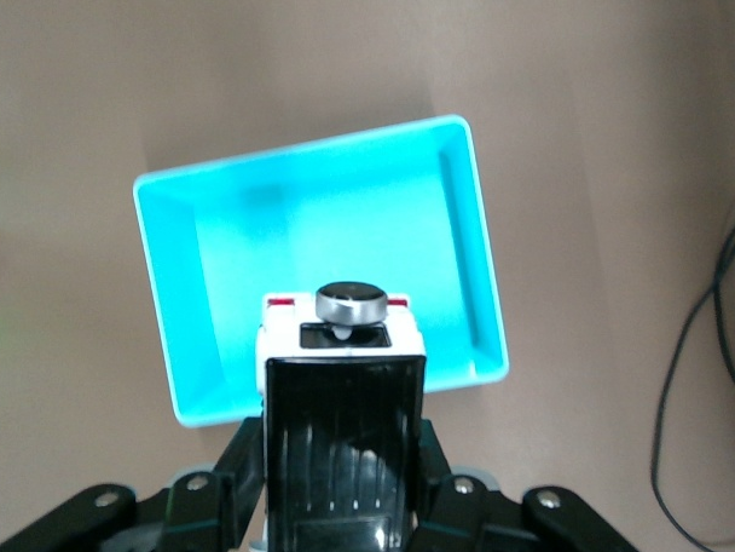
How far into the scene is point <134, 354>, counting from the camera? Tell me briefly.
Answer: Roughly 52.2 centimeters.
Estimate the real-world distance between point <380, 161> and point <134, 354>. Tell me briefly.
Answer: My estimate is 34.5 centimeters.
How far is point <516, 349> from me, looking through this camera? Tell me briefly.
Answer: I'd estimate 50.9 centimeters.
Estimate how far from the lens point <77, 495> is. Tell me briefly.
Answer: 11.0 centimeters or so.
